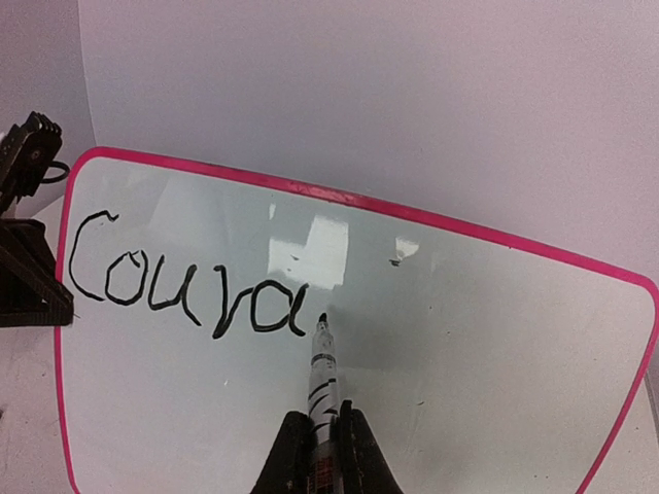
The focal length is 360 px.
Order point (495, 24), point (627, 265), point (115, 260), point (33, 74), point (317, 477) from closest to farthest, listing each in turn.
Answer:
1. point (317, 477)
2. point (115, 260)
3. point (495, 24)
4. point (627, 265)
5. point (33, 74)

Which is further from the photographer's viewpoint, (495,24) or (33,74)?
(33,74)

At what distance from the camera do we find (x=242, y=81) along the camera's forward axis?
48.6 cm

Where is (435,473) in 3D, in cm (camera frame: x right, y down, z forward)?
(5.7, 11.3, 14.8)

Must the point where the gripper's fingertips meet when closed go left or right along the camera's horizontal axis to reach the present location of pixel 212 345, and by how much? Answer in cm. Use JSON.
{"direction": "left", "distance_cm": 5.4}

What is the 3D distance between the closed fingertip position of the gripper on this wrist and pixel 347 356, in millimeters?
57

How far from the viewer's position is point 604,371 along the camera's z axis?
0.13 metres

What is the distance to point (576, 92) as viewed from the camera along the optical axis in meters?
0.32

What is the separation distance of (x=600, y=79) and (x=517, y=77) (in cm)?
11.1

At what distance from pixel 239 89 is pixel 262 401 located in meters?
0.47

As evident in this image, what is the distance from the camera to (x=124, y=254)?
0.538 feet

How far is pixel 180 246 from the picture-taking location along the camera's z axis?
0.521 feet

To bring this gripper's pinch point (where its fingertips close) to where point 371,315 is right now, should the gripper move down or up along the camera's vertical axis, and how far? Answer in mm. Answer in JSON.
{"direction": "up", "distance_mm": 23}

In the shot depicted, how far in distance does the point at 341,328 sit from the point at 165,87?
0.58m

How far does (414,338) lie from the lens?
0.15 m

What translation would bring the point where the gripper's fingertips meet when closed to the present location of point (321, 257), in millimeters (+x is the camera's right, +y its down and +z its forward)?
(-2, -47, 56)

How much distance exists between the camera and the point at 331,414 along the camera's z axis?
8.8 centimetres

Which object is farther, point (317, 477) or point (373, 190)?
point (373, 190)

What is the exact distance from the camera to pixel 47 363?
0.32m

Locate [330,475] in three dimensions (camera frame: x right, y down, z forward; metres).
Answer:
(0.002, 0.051, 0.069)

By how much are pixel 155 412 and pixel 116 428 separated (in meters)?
0.04

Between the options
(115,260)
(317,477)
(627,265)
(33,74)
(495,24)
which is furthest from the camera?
(33,74)

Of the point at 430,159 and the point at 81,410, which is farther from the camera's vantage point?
the point at 430,159

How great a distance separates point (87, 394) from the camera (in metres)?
0.17

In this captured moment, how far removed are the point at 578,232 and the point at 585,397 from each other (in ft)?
1.25

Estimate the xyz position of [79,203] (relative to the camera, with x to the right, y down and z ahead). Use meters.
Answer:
(-0.136, -0.025, 0.167)

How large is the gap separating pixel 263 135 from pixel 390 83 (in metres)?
0.21
